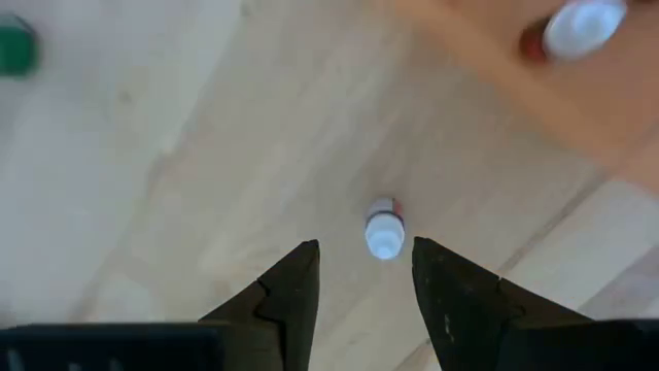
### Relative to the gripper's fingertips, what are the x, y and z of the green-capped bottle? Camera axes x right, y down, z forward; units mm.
(-179, -93, 69)

